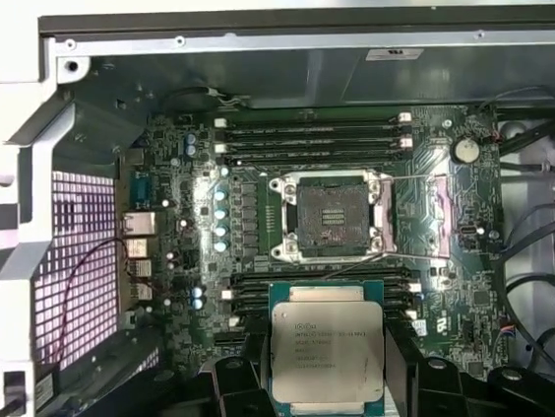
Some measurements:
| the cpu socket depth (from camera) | 13 inches. |
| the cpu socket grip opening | 4 inches. |
